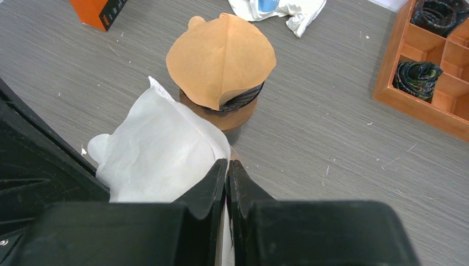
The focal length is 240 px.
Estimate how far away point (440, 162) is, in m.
0.463
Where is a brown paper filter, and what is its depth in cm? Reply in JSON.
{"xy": [220, 58], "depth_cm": 23.1}
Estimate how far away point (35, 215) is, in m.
0.107
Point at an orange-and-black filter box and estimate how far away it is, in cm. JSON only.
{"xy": [98, 12], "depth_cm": 43.4}
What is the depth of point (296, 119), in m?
0.461
